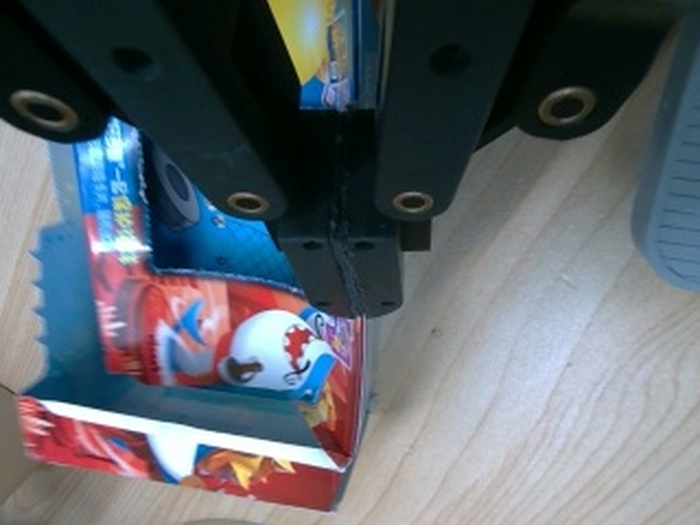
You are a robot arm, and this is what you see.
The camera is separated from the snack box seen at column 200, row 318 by 14.7 centimeters.
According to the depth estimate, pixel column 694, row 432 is 13.3 centimeters from the camera.
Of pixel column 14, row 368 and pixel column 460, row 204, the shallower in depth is pixel column 460, row 204.
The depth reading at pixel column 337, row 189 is 8.6 centimeters.
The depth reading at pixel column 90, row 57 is 5.1 centimeters.
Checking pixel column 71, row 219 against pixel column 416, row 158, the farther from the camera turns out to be pixel column 71, row 219.
